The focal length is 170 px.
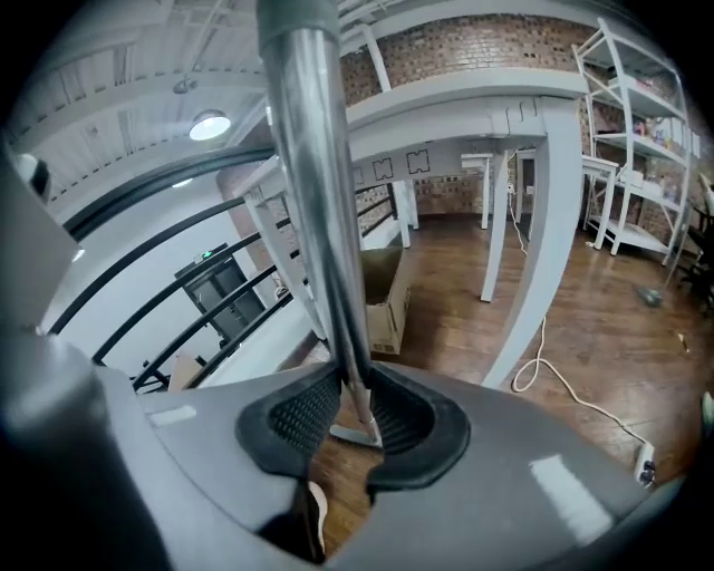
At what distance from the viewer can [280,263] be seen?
48.7cm
